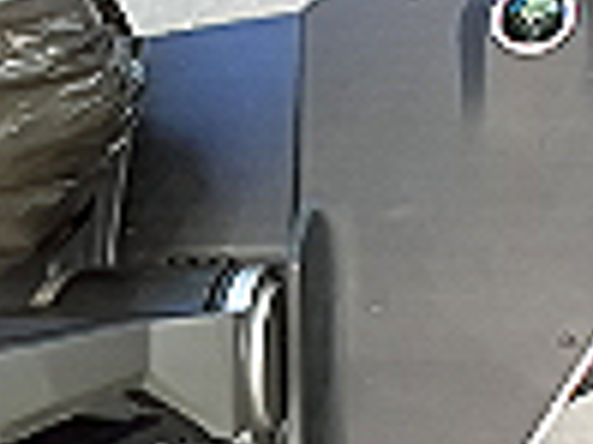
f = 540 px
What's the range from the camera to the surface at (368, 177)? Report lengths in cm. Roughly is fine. Estimated at 42 cm.
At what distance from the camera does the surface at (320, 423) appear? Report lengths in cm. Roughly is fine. Around 39 cm.
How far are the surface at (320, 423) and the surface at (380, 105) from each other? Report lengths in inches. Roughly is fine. My estimate is 10 in.
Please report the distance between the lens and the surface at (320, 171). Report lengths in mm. Looks like 427 mm.
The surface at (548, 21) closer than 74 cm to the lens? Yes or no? Yes.
